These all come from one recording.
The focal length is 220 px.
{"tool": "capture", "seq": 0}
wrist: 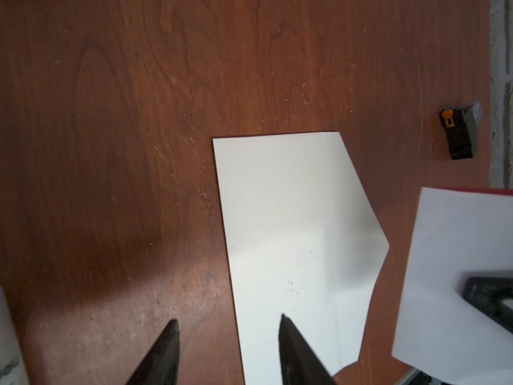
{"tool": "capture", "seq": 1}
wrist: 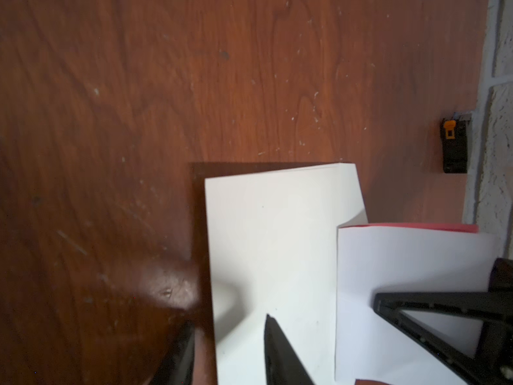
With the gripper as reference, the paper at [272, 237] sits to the right.
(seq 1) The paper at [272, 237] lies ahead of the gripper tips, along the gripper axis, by 37 millimeters.
